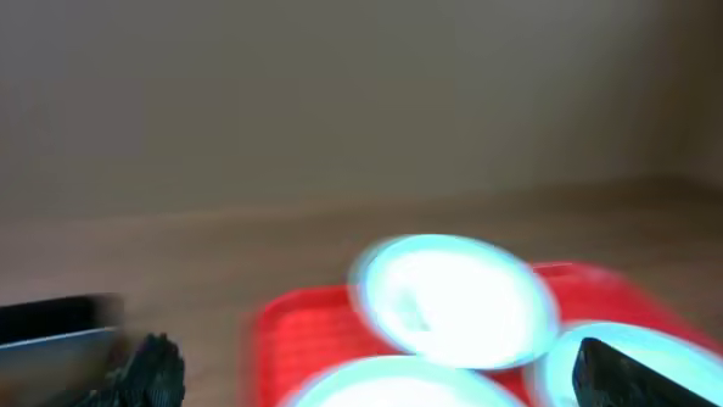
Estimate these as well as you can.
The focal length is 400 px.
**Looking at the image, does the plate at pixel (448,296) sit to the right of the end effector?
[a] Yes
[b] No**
a

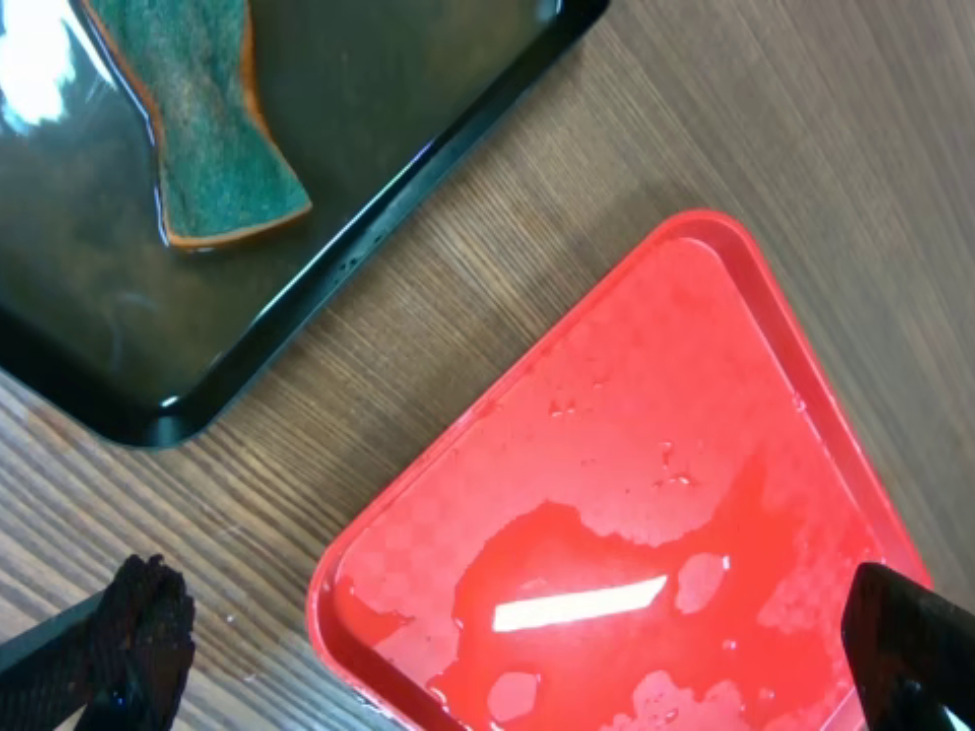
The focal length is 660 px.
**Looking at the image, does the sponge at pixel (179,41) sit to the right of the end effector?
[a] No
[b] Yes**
a

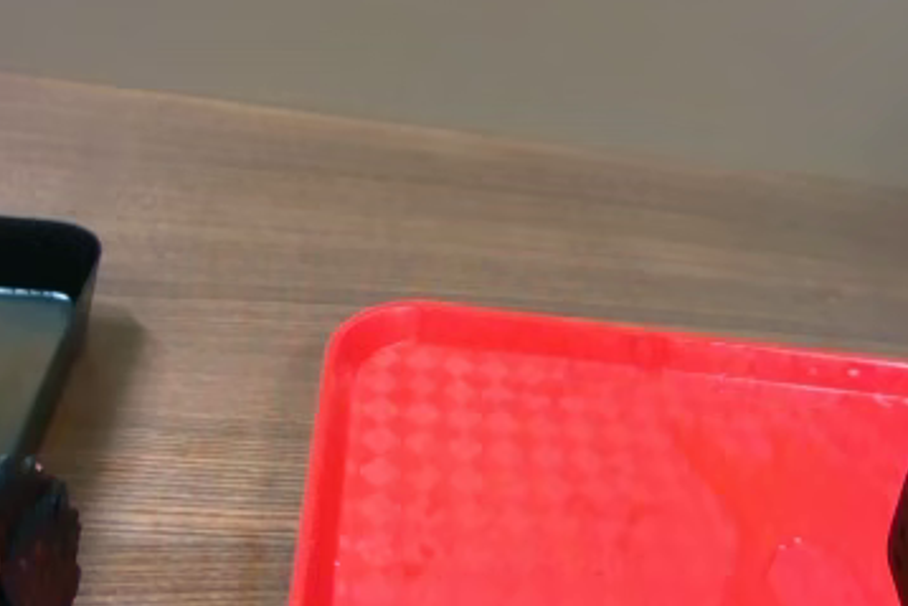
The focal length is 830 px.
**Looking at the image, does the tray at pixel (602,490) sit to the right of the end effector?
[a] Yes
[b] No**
a

